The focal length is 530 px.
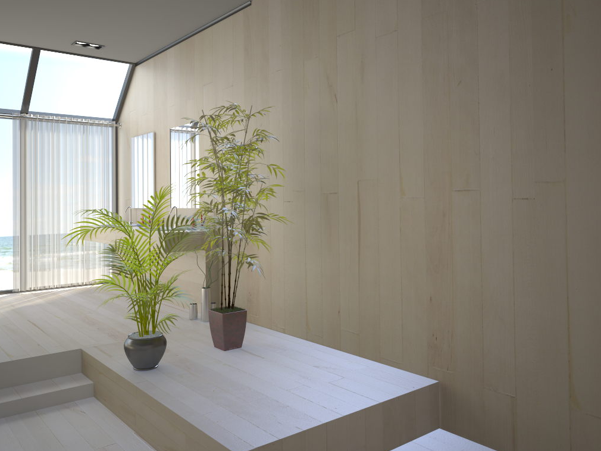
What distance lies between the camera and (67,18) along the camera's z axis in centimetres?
477

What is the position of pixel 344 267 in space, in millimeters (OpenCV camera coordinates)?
(303, 285, 3630)

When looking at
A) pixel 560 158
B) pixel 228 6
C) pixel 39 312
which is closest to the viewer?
pixel 560 158

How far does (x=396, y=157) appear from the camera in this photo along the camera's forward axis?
10.6ft

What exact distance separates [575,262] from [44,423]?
9.98ft

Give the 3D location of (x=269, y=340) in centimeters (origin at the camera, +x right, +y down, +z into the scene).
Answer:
(-23, 85, 400)

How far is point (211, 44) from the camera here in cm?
493

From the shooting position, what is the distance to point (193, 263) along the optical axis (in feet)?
16.6

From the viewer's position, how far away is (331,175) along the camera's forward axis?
3.70m

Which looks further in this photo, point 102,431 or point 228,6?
point 228,6

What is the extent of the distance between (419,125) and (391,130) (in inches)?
8.3

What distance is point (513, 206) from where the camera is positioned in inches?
105

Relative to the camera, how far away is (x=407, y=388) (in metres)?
2.95

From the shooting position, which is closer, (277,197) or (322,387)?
(322,387)

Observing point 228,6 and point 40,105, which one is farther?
point 40,105

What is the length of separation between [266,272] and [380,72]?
6.17 feet

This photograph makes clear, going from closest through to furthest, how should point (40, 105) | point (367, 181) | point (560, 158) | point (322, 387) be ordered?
point (560, 158) < point (322, 387) < point (367, 181) < point (40, 105)

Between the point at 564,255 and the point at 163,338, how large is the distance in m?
2.33

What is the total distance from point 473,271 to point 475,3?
4.72ft

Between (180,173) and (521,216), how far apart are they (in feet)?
12.4

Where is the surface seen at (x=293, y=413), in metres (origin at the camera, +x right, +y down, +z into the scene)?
(-0.03, 0.91, 2.63)

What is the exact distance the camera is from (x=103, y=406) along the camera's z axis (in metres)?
3.45

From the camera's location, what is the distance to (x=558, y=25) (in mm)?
2435
